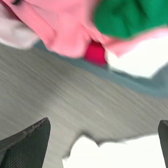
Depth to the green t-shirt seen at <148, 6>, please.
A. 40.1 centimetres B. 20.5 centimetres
B.
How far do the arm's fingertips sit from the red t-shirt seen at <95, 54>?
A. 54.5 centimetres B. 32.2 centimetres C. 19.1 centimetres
C.
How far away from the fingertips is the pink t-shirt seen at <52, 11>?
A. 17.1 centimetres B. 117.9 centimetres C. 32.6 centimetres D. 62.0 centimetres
A.
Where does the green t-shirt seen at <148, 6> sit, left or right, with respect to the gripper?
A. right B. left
A.
